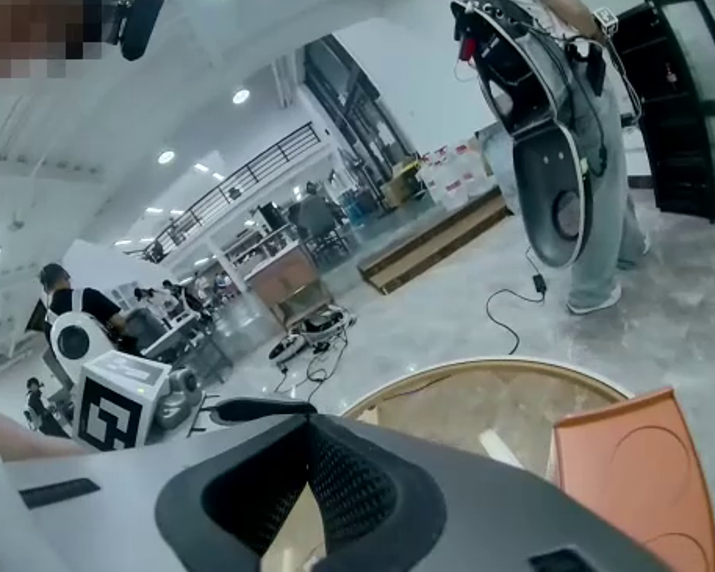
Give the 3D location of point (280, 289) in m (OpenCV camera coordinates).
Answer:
(-0.743, 0.034, 2.217)

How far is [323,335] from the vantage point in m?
1.859

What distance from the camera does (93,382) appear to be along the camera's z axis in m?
0.087

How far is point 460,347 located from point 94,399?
1.257 metres

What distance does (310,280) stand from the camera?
224.8 cm

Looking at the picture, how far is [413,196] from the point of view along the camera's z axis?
4.151 m

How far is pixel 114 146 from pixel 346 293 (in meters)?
3.214

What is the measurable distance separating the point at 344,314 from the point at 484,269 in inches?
44.31

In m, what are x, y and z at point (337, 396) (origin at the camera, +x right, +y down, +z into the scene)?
(-0.099, 0.623, 1.251)

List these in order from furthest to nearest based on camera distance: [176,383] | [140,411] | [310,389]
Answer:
1. [310,389]
2. [176,383]
3. [140,411]

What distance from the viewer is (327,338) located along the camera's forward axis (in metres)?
1.873

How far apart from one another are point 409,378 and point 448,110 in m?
3.312

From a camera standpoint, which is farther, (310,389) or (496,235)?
(496,235)

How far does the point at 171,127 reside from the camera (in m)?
1.950

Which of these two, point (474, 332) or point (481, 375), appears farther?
point (474, 332)

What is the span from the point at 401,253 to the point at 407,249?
0.261ft

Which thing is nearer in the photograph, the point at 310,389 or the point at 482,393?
the point at 482,393

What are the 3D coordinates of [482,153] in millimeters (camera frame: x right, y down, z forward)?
(1432, -1456, 2412)

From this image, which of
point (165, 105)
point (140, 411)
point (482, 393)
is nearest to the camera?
point (140, 411)

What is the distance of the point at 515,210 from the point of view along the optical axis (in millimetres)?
2016

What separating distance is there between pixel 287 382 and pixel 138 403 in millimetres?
1708

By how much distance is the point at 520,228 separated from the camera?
179.8 cm

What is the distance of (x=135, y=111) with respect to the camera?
1465 mm
